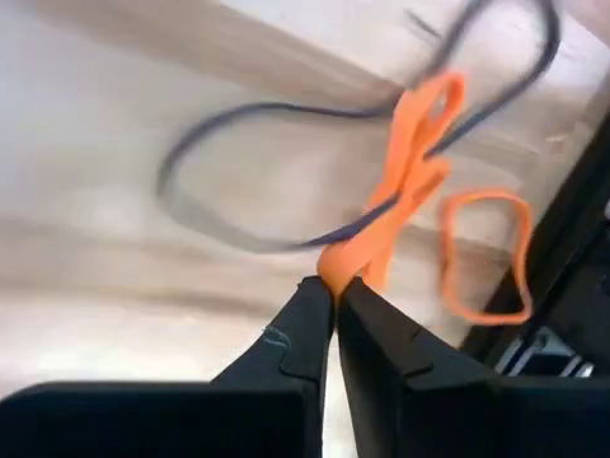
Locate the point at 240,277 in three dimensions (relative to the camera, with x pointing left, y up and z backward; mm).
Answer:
(23, -18, -149)

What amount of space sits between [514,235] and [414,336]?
5.34 inches

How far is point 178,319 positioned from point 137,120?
0.07 meters

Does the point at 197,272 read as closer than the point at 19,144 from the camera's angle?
No

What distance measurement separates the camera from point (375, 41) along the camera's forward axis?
12.7 cm

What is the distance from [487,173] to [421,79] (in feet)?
0.17

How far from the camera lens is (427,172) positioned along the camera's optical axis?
0.475ft

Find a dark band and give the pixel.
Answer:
(275, 166)

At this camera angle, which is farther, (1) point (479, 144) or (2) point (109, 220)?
(1) point (479, 144)

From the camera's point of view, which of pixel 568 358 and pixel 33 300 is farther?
pixel 568 358

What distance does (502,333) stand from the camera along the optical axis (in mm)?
196

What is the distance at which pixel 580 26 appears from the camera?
0.15 metres

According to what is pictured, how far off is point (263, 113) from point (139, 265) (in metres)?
0.06

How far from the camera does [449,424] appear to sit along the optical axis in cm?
4.8

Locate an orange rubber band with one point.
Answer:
[404,178]

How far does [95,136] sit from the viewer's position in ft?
0.37

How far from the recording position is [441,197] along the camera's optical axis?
16.3 cm

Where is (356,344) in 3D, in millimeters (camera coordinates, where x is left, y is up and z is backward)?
(-10, -23, -83)

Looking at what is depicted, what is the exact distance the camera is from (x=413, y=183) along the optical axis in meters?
0.14
